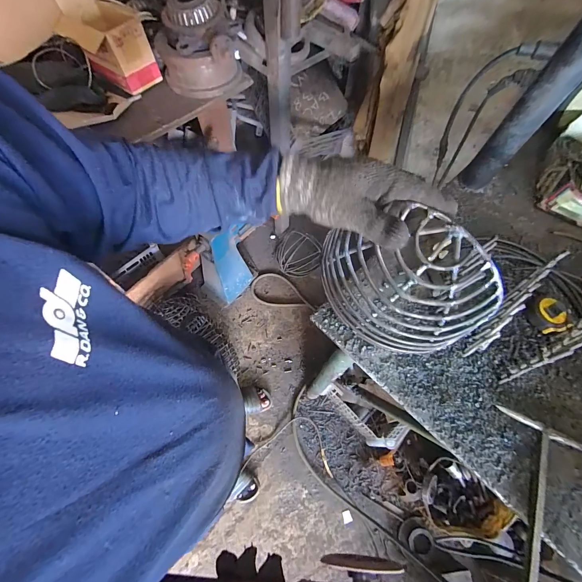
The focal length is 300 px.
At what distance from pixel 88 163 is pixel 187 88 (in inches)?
31.78

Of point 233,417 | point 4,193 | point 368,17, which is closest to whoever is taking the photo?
point 4,193

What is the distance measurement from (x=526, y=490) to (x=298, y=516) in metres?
0.95

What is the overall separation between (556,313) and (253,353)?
1.08 metres

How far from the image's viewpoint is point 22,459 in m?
0.16

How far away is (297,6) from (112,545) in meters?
1.03

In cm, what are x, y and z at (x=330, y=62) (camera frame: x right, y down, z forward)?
(15.7, -90.1, 121.5)

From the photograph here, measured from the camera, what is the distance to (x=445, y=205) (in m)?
0.30

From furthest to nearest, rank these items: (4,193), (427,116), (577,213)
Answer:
(427,116) → (577,213) → (4,193)

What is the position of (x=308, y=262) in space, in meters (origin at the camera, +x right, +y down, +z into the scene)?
(0.087, -0.139, 1.509)

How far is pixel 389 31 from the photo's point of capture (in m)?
0.86

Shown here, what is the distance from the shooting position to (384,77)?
0.90m

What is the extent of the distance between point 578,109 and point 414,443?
104.9 cm

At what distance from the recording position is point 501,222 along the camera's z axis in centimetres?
56.8

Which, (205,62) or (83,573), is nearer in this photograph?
(83,573)

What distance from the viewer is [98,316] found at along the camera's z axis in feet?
0.67

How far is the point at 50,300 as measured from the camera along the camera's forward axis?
0.18m

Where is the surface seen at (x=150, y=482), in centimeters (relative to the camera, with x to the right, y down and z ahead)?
(-10.6, 14.5, 22.8)

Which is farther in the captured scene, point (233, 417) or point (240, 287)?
point (240, 287)

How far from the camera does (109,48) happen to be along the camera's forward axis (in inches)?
31.53

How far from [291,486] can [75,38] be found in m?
1.53

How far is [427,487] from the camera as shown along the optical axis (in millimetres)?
970

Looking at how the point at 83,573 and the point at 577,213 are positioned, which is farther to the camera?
the point at 577,213
